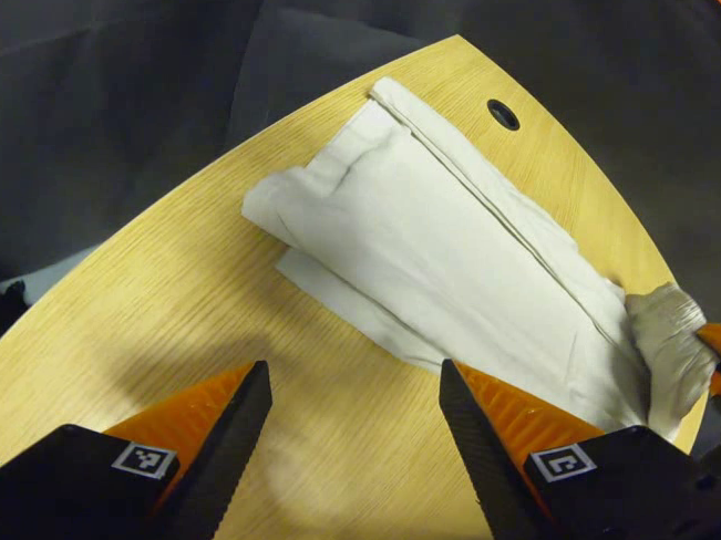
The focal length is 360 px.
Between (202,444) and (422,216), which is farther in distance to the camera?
(422,216)

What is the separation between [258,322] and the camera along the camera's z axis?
18.6 cm

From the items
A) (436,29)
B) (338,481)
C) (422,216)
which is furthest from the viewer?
(436,29)

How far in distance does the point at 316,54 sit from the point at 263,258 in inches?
21.16

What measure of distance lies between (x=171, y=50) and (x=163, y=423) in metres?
0.61

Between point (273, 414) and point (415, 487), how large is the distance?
0.11 m

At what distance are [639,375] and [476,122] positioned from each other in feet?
1.34

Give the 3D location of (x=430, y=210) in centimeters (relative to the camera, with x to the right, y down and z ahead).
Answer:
(5.1, -4.8, 24.8)

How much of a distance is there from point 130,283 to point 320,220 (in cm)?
11.7

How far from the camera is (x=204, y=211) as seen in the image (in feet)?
0.63

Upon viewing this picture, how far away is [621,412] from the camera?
29.4 cm

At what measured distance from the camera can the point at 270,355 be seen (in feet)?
0.60

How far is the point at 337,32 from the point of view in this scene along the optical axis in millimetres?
482

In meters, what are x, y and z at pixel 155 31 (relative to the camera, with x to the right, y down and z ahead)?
(-0.319, -0.402, 0.353)

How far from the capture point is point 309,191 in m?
0.21

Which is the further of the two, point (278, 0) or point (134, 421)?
point (278, 0)

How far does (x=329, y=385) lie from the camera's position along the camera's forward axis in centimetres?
19.0

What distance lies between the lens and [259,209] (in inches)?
7.50

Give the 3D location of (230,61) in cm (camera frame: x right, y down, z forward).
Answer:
(-22.7, -40.4, 48.3)

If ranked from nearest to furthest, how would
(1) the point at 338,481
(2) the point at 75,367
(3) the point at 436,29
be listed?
(2) the point at 75,367 < (1) the point at 338,481 < (3) the point at 436,29

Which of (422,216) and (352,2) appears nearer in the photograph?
(422,216)

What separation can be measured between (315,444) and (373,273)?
0.393 ft

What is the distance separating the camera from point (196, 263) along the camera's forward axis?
18.1 cm
